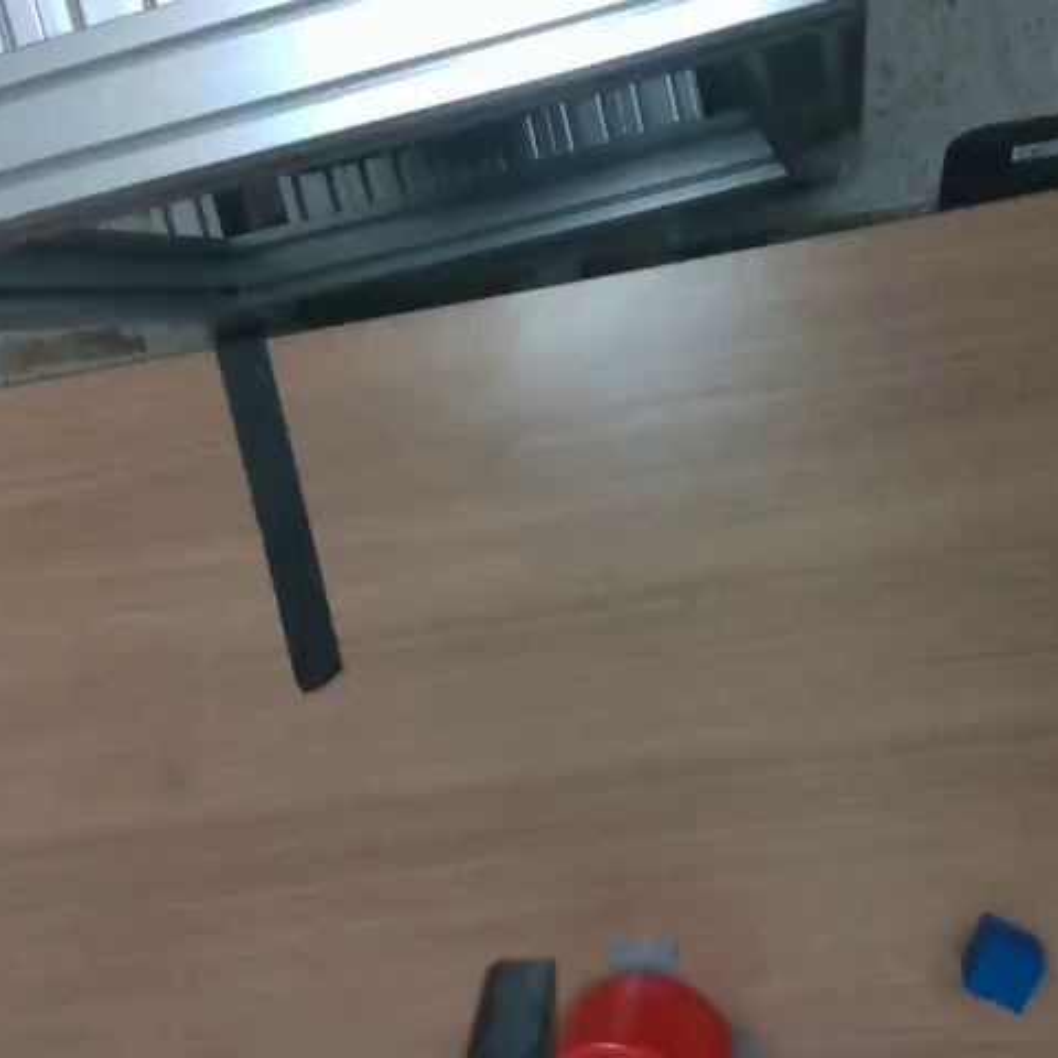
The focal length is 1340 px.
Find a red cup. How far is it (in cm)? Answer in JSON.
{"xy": [633, 1015], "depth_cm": 56.9}
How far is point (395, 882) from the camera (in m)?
0.622
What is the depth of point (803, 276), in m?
0.546
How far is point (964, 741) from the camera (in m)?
0.571
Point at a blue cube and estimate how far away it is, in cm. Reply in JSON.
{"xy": [1006, 959], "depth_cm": 55.7}
